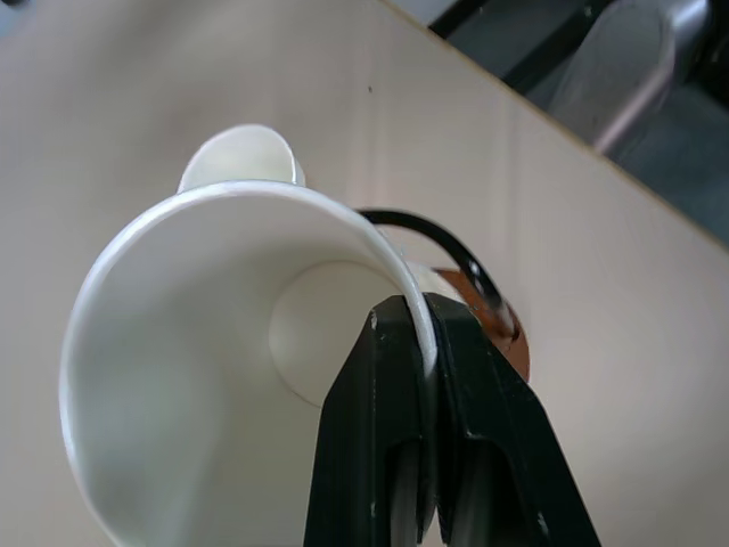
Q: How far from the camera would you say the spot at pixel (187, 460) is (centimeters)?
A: Approximately 9.8 centimeters.
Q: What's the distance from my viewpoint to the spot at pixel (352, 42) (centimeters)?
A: About 32.3 centimeters from the camera.
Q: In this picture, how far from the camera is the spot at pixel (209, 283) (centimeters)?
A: Maybe 10.5 centimeters.
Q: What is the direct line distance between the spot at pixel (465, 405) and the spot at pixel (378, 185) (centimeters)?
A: It comes to 24.3 centimeters.
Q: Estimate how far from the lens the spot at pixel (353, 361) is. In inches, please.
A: 2.7 inches from the camera.
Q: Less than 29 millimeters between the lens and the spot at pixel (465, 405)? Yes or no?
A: no
